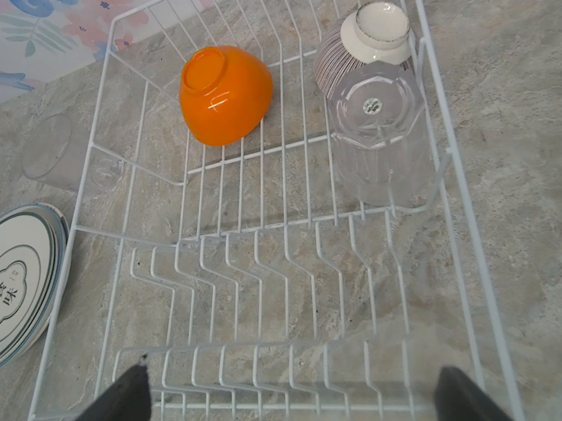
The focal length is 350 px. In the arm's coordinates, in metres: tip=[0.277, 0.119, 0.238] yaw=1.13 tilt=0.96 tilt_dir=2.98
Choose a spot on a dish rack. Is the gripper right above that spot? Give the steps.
Dish rack: at (293, 302)
Where the gripper would land: (391, 368)
Offset right in the image ≈ -0.085 m
Offset up in the image ≈ 0.054 m
Image right, in the arm's axes = (cos(yaw), sin(yaw)) = (cos(1.13), sin(1.13)) = (0.427, 0.904)
Image up, in the arm's axes = (-sin(yaw), cos(yaw)) = (-0.904, 0.427)
Move = offset right × image right + offset up × image up = -0.085 × (0.427, 0.904) + 0.054 × (-0.904, 0.427) = (-0.085, -0.054) m
Goal = tip + move = (0.277, 0.119) + (-0.085, -0.054) = (0.192, 0.065) m
Distance to move = √((-0.085)² + (-0.054)²) = 0.101 m
Lined up (within 0.02 m)? 0.101 ≥ 0.02, so no
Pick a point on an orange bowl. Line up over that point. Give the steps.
Orange bowl: at (228, 88)
Where the gripper would land: (391, 368)
Offset right in the image ≈ -0.127 m
Offset up in the image ≈ 0.251 m
Image right, in the arm's axes = (cos(yaw), sin(yaw)) = (cos(1.13), sin(1.13)) = (0.427, 0.904)
Image up, in the arm's axes = (-sin(yaw), cos(yaw)) = (-0.904, 0.427)
Move = offset right × image right + offset up × image up = -0.127 × (0.427, 0.904) + 0.251 × (-0.904, 0.427) = (-0.281, -0.008) m
Goal = tip + move = (0.277, 0.119) + (-0.281, -0.008) = (-0.004, 0.111) m
Distance to move = √((-0.281)² + (-0.008)²) = 0.281 m
Already lined up (within 0.02 m)? 0.281 ≥ 0.02, so no
